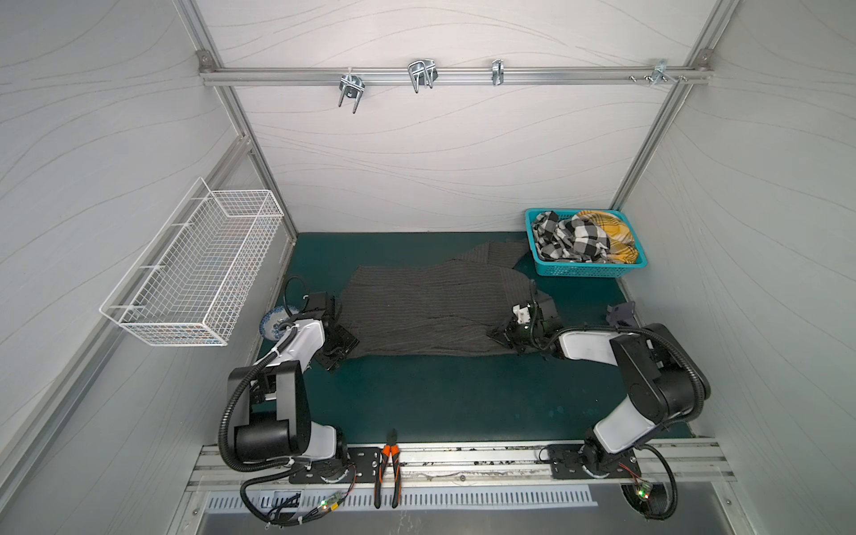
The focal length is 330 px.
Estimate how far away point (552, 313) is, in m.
0.77
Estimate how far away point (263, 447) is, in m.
0.43
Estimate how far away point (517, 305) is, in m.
0.95
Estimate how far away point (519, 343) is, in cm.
84.3
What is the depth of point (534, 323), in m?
0.78
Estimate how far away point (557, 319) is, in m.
0.77
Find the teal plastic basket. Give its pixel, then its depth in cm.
(548, 267), 105.7 cm
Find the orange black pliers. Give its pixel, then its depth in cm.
(391, 450), 76.3 cm
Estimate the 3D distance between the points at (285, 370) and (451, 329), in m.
0.57
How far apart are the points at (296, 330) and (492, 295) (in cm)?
64.9
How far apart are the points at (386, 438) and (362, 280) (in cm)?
49.0
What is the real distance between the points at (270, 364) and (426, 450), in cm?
48.4
